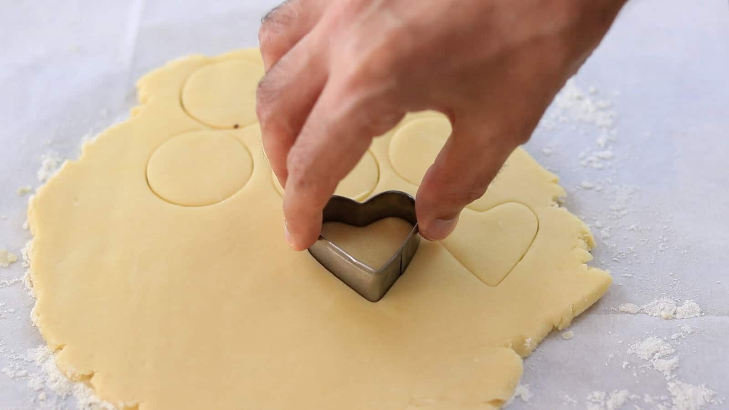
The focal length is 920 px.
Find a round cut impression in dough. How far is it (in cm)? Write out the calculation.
Location: (199, 168)
Endpoints: (146, 176), (251, 161)
Apparent size = √((251 − 146)² + (176 − 161)²) = 106 px
Actual size ≈ 5.5 cm
Distance = focal length × actual size ÷ apparent size = 920 × 5.5 ÷ 106 = 47.7 cm
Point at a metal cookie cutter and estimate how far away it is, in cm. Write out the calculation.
Location: (364, 218)
Endpoints: (351, 287), (388, 190)
Apparent size = √((388 − 351)² + (287 − 190)²) = 104 px
Actual size ≈ 4.9 cm
Distance = focal length × actual size ÷ apparent size = 920 × 4.9 ÷ 104 = 43.3 cm
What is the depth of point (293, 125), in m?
0.373
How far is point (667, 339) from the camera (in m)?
0.441
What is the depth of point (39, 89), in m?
0.545
